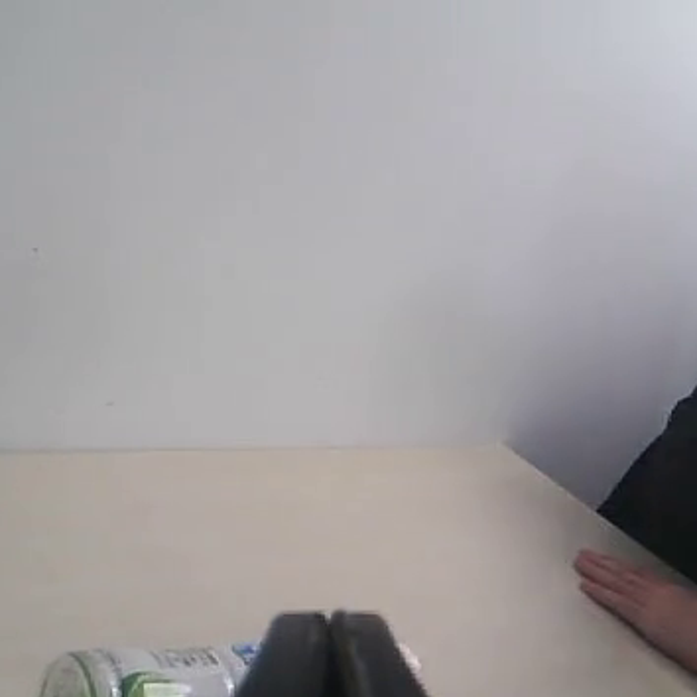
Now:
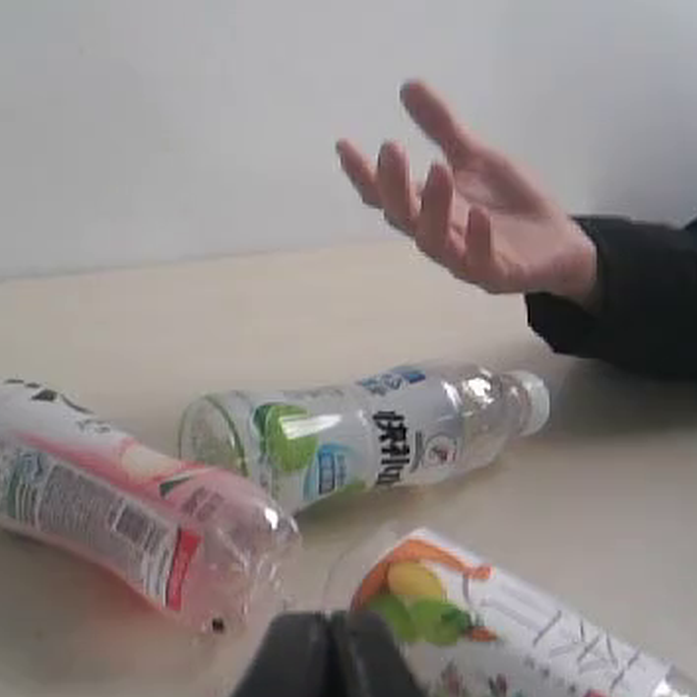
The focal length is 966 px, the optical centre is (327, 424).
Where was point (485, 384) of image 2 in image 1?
hidden
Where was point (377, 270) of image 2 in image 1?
[288, 485]
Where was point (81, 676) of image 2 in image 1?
out of view
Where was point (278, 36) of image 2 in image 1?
[226, 263]
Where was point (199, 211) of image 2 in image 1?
[123, 408]
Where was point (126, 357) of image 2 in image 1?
[16, 563]
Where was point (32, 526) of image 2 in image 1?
out of view
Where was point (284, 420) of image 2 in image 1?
[149, 688]
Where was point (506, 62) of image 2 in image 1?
[440, 305]
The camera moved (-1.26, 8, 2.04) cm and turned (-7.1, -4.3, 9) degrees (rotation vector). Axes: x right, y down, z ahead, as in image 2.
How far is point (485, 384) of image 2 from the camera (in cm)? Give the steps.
Match in image 1: hidden, so can't triangulate
Estimated depth ≈ 55.2 cm
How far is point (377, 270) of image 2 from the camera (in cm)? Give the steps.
Match in image 1: (288, 485)
Lens distortion: small
Corrected for the turn = (288, 485) rotated by (7.1, 4.3, -9) degrees = (361, 365)
Shift in y = 365 - 270 = 95 px
Pixels from centre = 365 - 424 = -59 px
Depth = (focal length · move down - pixels from centre · move ahead) / shift = (966 · 8 - (-59) · 2.04) / 95 = (7728 - (-120.36)) / 95 = 7848.36 / 95 = 82.6 cm
